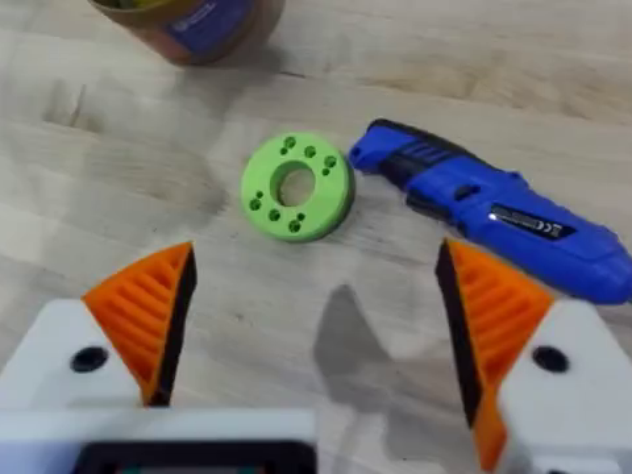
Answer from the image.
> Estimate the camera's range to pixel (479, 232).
about 12.7 inches
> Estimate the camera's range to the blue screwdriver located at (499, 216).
about 12.3 inches
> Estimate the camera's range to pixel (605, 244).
about 11.7 inches
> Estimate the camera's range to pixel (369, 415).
about 13.9 inches
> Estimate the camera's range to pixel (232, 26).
about 16.0 inches
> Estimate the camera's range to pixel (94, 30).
about 19.1 inches
